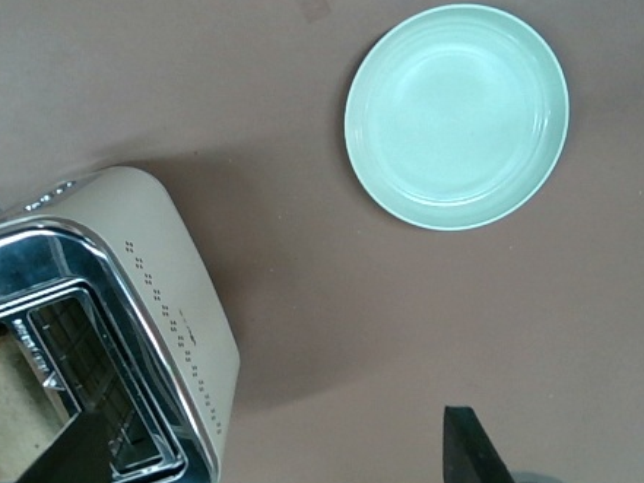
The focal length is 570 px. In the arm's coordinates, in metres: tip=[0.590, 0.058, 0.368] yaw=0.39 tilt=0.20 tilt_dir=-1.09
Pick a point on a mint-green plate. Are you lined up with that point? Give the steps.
Mint-green plate: at (454, 124)
Where the gripper would land: (296, 157)
Offset right in the picture: about 0.145 m
Offset up in the picture: about 0.029 m
Picture right, in the arm's axes = (cos(yaw), sin(yaw)) = (cos(0.39), sin(0.39)) = (0.925, 0.380)
Picture up, in the arm's axes = (-sin(yaw), cos(yaw)) = (-0.380, 0.925)
Move = offset right * picture right + offset up * picture up = 0.145 * (0.925, 0.380) + 0.029 * (-0.380, 0.925) = (0.123, 0.082) m
Target = tip + move = (0.590, 0.058) + (0.123, 0.082) = (0.713, 0.140) m
Distance to move = sqrt(0.123^2 + 0.082^2) = 0.148 m
Lined up (within 0.02 m)? 0.148 >= 0.02, so no
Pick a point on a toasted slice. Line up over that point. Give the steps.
Toasted slice: at (0, 419)
Where the gripper would land: (296, 157)
Offset right in the picture: about -0.190 m
Offset up in the picture: about -0.122 m
Picture right, in the arm's axes = (cos(yaw), sin(yaw)) = (cos(0.39), sin(0.39)) = (0.925, 0.380)
Picture up, in the arm's axes = (-sin(yaw), cos(yaw)) = (-0.380, 0.925)
Move = offset right * picture right + offset up * picture up = -0.190 * (0.925, 0.380) + (-0.122) * (-0.380, 0.925) = (-0.129, -0.185) m
Target = tip + move = (0.590, 0.058) + (-0.129, -0.185) = (0.461, -0.127) m
Distance to move = sqrt((-0.129)^2 + (-0.185)^2) = 0.226 m
Lined up to begin with (within 0.02 m)? 0.226 >= 0.02, so no
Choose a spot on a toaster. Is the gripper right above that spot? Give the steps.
Toaster: at (88, 270)
Where the gripper would land: (296, 157)
Offset right in the picture: about -0.129 m
Offset up in the picture: about -0.030 m
Picture right, in the arm's axes = (cos(yaw), sin(yaw)) = (cos(0.39), sin(0.39)) = (0.925, 0.380)
Picture up, in the arm's axes = (-sin(yaw), cos(yaw)) = (-0.380, 0.925)
Move = offset right * picture right + offset up * picture up = -0.129 * (0.925, 0.380) + (-0.030) * (-0.380, 0.925) = (-0.108, -0.077) m
Target = tip + move = (0.590, 0.058) + (-0.108, -0.077) = (0.482, -0.019) m
Distance to move = sqrt((-0.108)^2 + (-0.077)^2) = 0.133 m
Lined up (within 0.02 m)? 0.133 >= 0.02, so no
